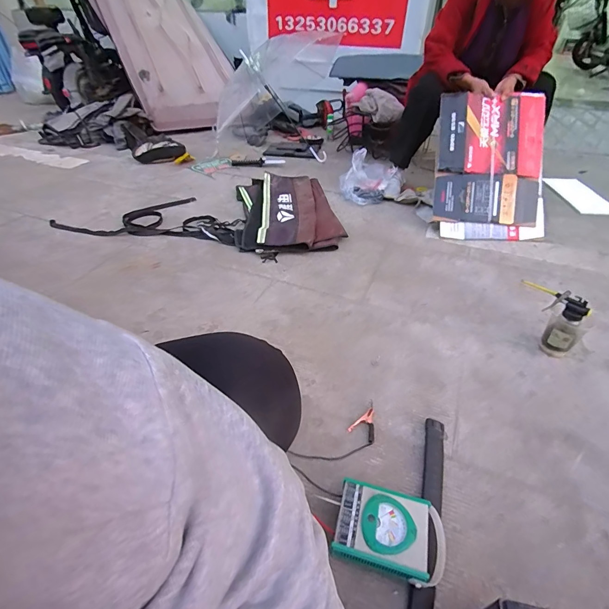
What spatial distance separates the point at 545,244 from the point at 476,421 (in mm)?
885

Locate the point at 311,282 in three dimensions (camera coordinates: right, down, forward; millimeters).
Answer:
(23, -68, 1108)

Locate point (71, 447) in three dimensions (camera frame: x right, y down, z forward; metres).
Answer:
(-0.076, 0.046, 0.113)

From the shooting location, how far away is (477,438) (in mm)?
727

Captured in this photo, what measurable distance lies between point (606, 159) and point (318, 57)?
1.727 m

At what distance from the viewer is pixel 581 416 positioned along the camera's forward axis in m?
0.758

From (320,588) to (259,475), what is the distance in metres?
0.099

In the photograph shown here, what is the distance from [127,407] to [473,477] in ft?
2.349

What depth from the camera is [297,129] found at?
223.2 centimetres

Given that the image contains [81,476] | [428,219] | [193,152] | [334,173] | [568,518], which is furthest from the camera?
[193,152]

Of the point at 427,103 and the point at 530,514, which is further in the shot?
the point at 427,103

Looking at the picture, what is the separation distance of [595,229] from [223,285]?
147.9cm

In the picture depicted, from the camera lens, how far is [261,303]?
101.6 centimetres

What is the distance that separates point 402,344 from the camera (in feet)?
3.000

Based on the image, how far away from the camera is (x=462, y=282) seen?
1.123 m

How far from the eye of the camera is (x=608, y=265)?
3.917 feet

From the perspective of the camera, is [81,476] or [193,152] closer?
[81,476]

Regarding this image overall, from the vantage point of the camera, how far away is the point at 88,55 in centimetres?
201.0

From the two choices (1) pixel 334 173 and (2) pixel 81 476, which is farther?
(1) pixel 334 173

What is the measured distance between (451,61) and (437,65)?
0.073 m

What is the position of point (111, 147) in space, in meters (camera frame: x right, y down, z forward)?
(-1.072, -0.869, 1.938)

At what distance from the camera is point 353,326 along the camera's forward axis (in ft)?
3.178

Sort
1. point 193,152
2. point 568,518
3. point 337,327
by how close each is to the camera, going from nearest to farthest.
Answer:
1. point 568,518
2. point 337,327
3. point 193,152
